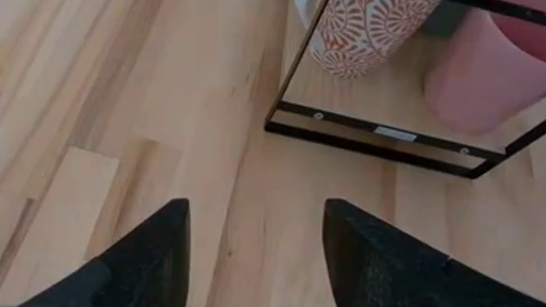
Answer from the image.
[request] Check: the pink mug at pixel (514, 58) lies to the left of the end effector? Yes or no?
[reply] No.
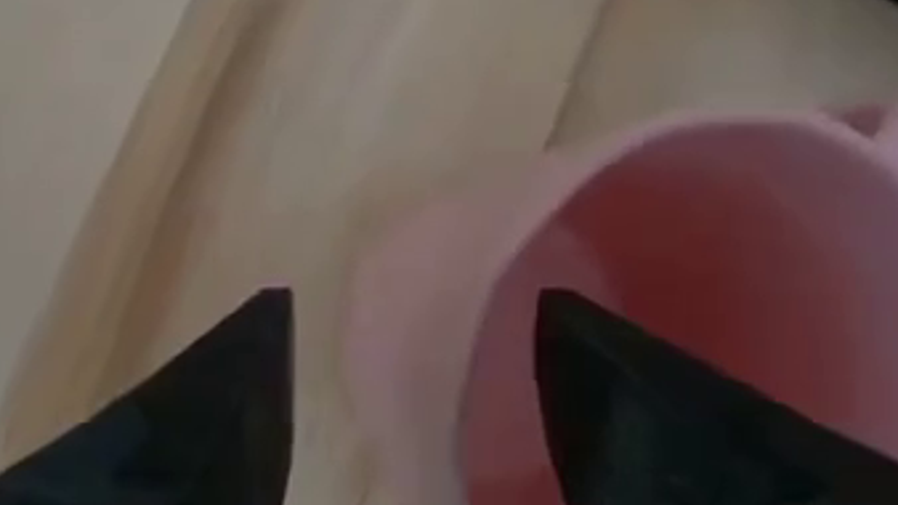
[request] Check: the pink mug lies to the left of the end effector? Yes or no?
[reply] No.
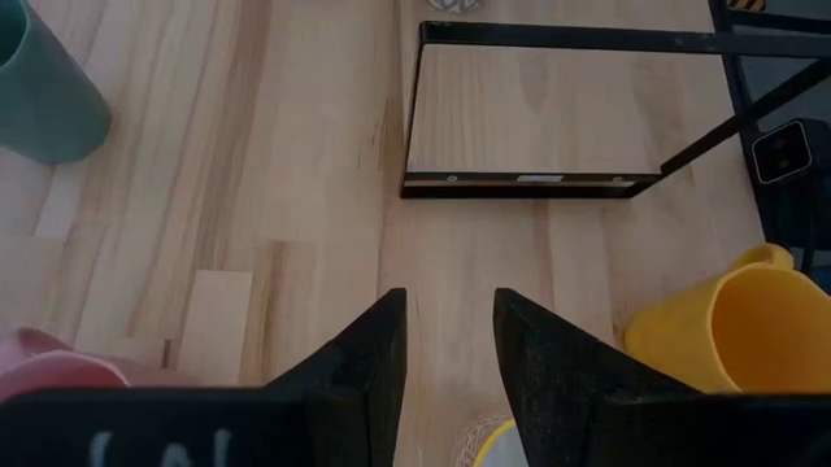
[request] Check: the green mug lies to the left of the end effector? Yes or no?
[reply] Yes.
